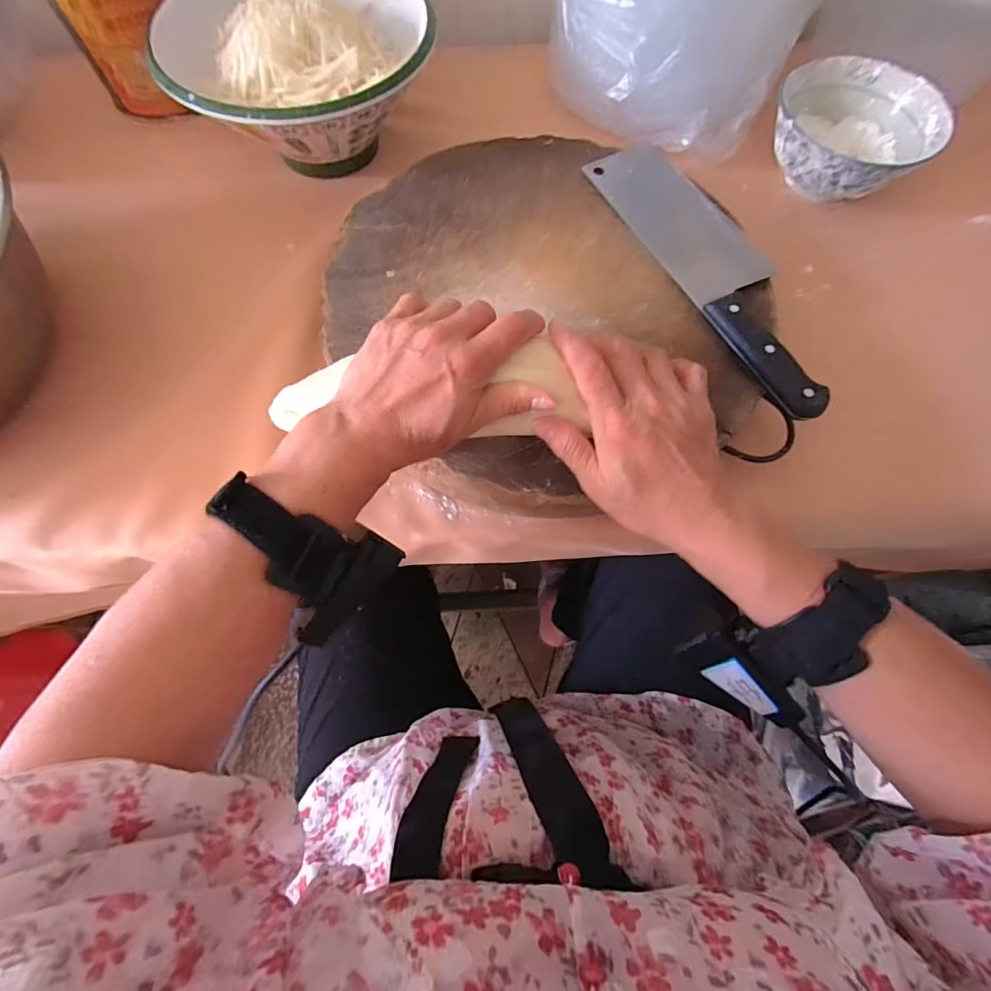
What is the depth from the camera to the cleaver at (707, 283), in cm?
36.0
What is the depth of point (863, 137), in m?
0.40
